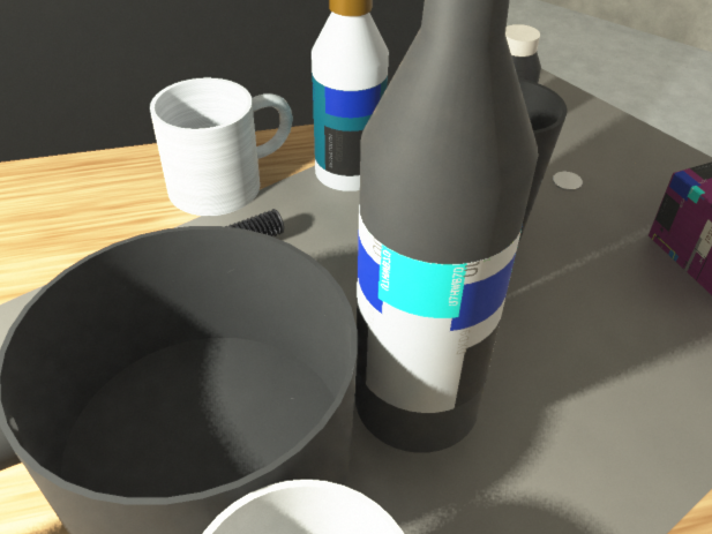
distance camera to the coin at pixel (567, 181) = 23.4 in
distance camera to the pot at pixel (175, 383) = 17.3 in
distance camera to the bottle at pixel (345, 87) = 20.4 in
